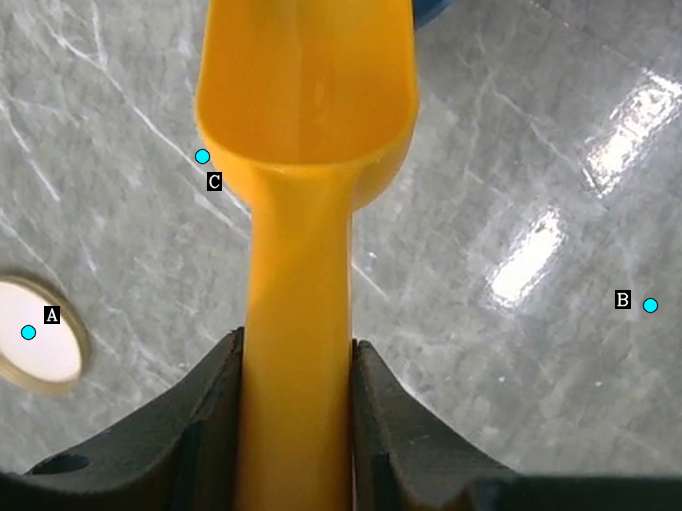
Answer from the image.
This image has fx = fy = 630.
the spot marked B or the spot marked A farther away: The spot marked A
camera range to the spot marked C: 29.9 centimetres
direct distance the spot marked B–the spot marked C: 21.3 centimetres
